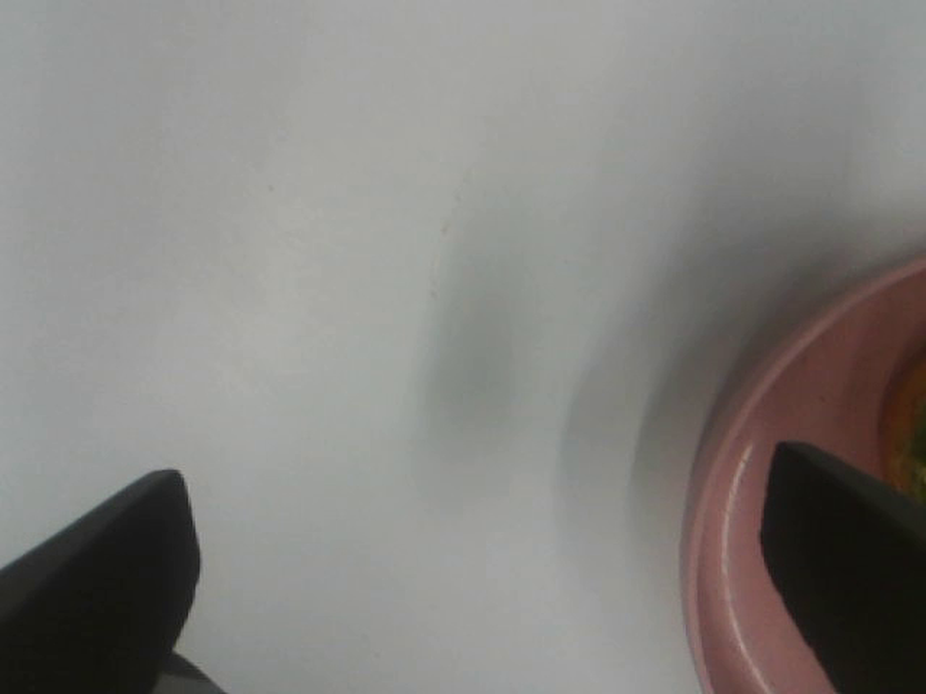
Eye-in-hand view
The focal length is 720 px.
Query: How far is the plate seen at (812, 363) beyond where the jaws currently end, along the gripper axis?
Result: 4.3 inches along the approach axis.
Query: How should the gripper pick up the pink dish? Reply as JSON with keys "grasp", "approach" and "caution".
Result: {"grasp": "pinch the raised rim with one finger inside and one outside", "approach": "move right to bring the dish fully into view, then come down from above over the rim", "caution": "keep it level, there is something inside it"}
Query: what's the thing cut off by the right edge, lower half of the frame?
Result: a pink round dish, like a plate or bowl
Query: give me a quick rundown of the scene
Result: The camera looks down on a mostly empty white or pale grey surface with a few tiny specks and soft shadows. A pink round dish is partly in view at the right, with something orange and green in it cut off by the edge. Dark gripper fingers show in the two lower corners.
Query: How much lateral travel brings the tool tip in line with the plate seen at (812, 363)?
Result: Something like 4.5 inches right.
